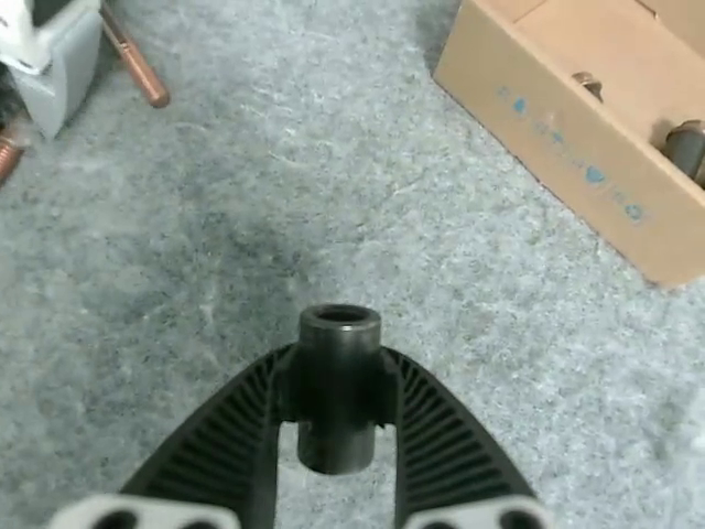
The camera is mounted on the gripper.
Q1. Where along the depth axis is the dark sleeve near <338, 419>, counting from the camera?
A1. 4.2 in

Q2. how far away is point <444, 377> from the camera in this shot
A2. 7.7 in

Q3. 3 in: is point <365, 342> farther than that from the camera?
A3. yes

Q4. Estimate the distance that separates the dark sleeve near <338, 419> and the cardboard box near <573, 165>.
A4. 6.6 in

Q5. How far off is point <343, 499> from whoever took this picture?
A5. 6.9 in

